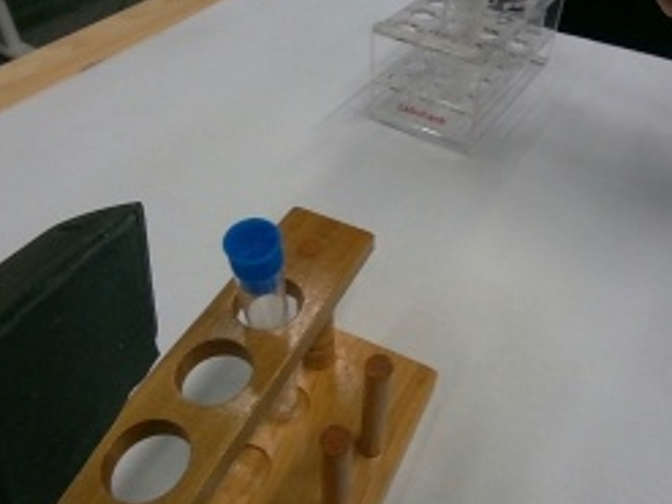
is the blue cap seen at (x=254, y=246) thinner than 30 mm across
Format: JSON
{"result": true}

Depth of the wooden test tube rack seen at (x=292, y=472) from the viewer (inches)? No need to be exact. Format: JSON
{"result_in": 9}

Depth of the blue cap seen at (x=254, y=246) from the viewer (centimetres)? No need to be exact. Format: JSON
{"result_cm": 17}

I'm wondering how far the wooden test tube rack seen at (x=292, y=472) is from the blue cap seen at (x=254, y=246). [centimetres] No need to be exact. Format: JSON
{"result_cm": 11}

